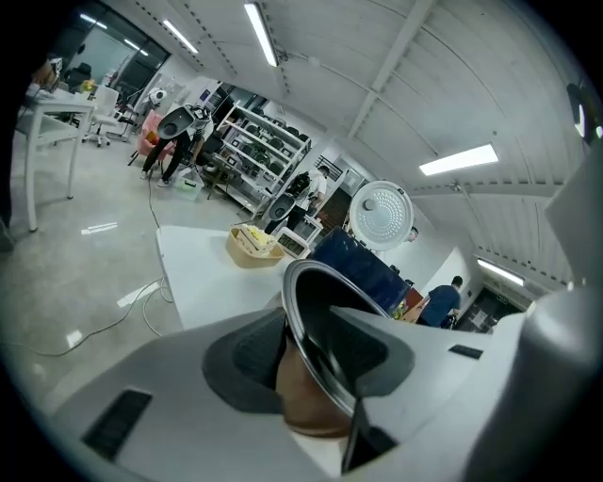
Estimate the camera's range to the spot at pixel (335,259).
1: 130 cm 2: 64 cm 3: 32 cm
3
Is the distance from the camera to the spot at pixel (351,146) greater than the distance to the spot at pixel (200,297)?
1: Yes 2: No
1
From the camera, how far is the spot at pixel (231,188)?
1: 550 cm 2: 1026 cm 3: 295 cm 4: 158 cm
3
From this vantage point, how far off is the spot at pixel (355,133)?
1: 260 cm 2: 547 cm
1
